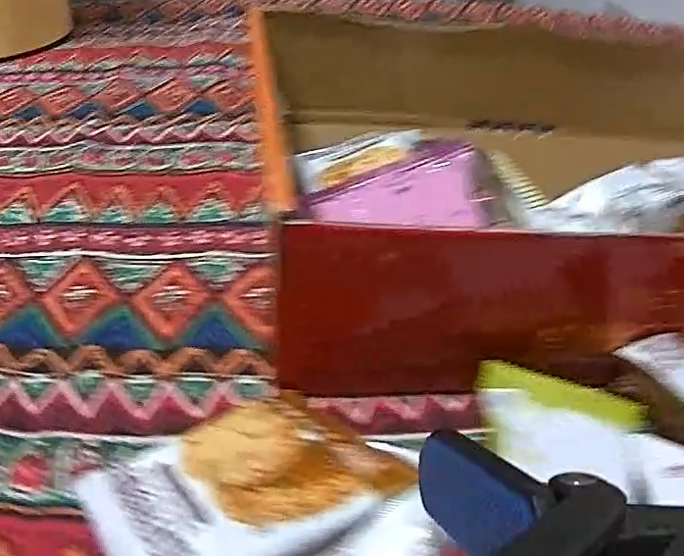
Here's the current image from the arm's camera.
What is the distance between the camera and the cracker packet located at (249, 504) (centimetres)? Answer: 18 centimetres.
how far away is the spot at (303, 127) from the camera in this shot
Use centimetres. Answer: 41 centimetres.
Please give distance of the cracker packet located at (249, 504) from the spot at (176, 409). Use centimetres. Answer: 6 centimetres.
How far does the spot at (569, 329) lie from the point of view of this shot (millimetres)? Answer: 240 millimetres.
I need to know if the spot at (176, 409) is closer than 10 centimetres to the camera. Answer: No.
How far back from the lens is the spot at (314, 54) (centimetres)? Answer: 40 centimetres.
